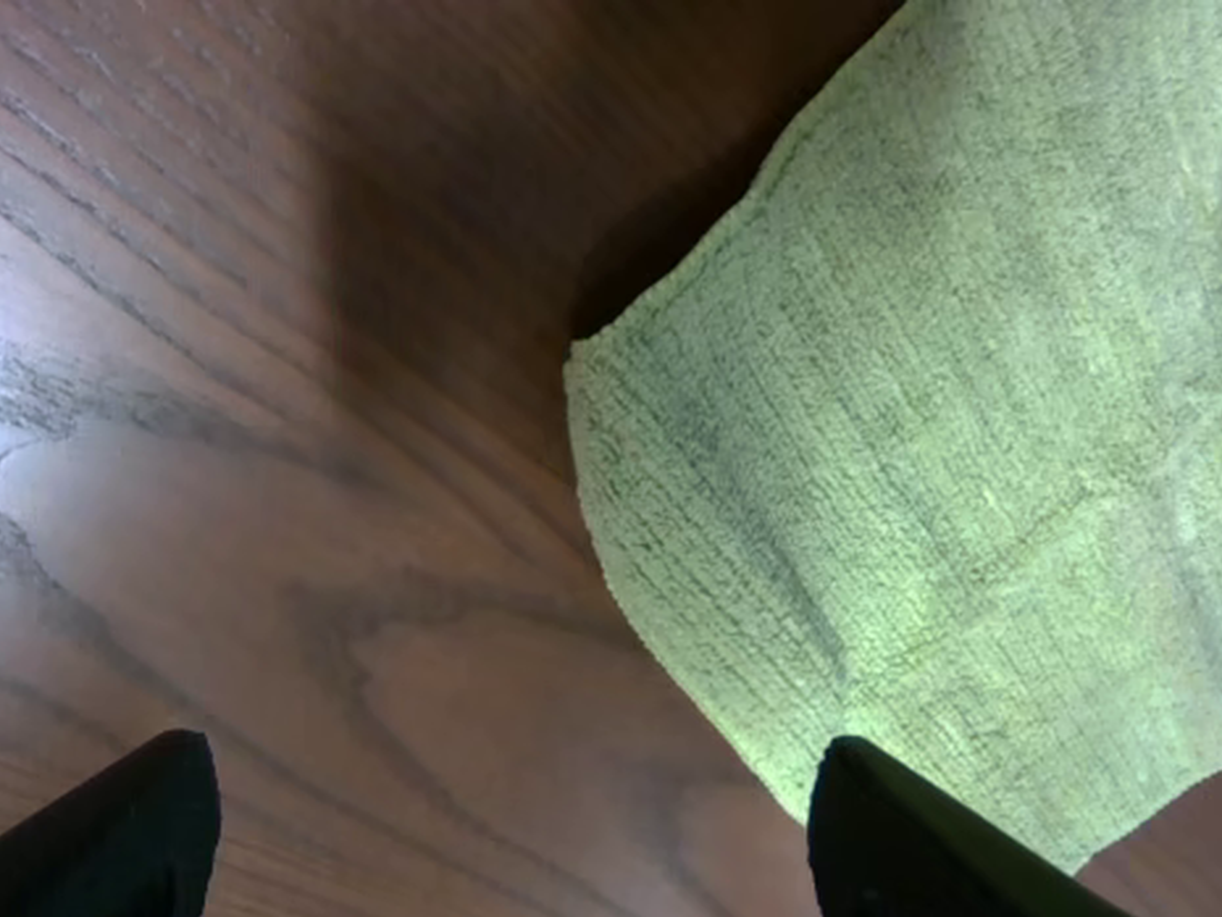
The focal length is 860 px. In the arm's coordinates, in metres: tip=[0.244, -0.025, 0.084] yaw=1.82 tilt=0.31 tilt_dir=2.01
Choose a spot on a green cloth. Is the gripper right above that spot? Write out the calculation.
Green cloth: pixel (957, 408)
Spot straight below the gripper: (366, 461)
Offset right in the picture ≈ 0.152 m
Offset up in the picture ≈ 0.001 m
Picture right, in the arm's axes = (cos(yaw), sin(yaw)) = (cos(1.82), sin(1.82)) = (-0.247, 0.969)
Picture up, in the arm's axes = (-sin(yaw), cos(yaw)) = (-0.969, -0.247)
Move = offset right × picture right + offset up × picture up = 0.152 × (-0.247, 0.969) + 0.001 × (-0.969, -0.247) = (-0.039, 0.147) m
Goal = tip + move = (0.244, -0.025) + (-0.039, 0.147) = (0.205, 0.122) m
Length of the move = √((-0.039)² + 0.147²) = 0.152 m
Lined up (within 0.02 m)? 0.152 ≥ 0.02, so no
